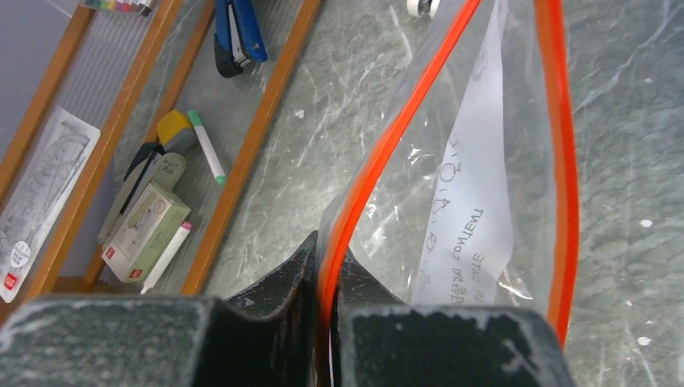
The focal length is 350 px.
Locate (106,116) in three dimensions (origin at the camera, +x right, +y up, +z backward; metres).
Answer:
(-0.220, 0.074, -0.322)

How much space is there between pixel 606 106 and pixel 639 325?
192 millimetres

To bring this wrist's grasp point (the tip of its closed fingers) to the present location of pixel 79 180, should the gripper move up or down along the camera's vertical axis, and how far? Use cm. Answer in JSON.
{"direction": "up", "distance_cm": 3.1}

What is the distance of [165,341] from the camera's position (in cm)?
3.2

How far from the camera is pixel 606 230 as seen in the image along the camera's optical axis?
0.298 meters

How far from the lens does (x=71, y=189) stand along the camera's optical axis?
0.313 m

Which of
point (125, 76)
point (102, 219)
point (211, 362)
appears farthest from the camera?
point (102, 219)

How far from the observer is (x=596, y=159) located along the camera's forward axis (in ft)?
1.024

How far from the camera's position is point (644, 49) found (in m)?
0.318

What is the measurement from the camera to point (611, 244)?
29.4 centimetres

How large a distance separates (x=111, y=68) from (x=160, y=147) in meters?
0.136

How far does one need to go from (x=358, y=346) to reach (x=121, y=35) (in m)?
0.421

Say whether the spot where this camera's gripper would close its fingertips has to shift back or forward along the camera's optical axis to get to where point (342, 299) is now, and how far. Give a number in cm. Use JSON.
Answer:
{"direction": "back", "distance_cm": 7.1}

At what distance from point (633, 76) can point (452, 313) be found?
401 millimetres

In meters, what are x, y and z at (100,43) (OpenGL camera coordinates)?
(-0.248, 0.156, -0.355)

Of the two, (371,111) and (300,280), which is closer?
(300,280)

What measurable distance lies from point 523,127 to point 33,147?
49.7cm

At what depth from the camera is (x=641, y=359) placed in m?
0.271

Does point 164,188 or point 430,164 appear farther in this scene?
point 164,188

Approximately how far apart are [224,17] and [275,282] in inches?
18.49

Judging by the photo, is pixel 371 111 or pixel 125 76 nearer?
pixel 125 76

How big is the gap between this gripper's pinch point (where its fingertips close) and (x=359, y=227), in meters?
0.231

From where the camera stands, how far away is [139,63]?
318mm

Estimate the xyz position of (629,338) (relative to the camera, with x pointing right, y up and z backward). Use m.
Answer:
(0.232, -0.115, -0.277)

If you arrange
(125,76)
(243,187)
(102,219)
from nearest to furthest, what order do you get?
(125,76), (243,187), (102,219)

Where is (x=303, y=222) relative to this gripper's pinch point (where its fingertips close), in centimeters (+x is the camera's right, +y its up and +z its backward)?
(-3.7, -1.3, -25.2)

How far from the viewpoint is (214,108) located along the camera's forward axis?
0.472 meters
